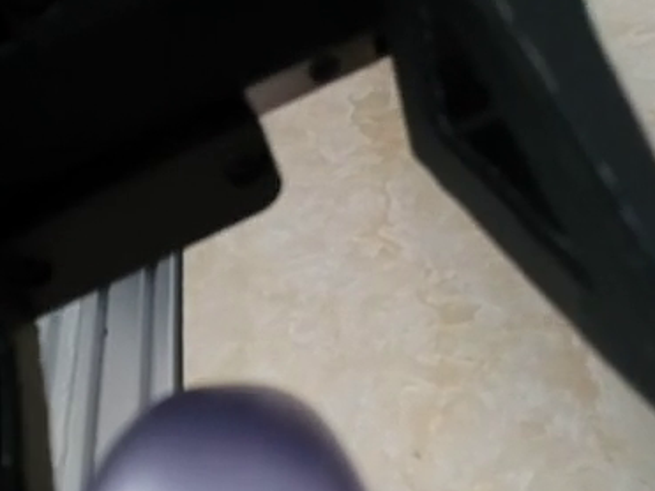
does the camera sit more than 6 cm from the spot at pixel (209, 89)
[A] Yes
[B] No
A
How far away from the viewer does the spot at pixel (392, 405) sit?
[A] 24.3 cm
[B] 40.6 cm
B
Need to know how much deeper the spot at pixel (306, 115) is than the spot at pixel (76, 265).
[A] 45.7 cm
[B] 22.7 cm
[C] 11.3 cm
A
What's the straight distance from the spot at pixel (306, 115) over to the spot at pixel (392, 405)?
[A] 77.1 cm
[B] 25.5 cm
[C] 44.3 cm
B
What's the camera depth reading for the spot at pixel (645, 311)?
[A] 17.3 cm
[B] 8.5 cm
B
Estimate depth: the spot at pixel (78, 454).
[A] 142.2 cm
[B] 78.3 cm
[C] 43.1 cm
C
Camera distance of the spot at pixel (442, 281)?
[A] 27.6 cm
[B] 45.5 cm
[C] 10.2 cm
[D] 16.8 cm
B
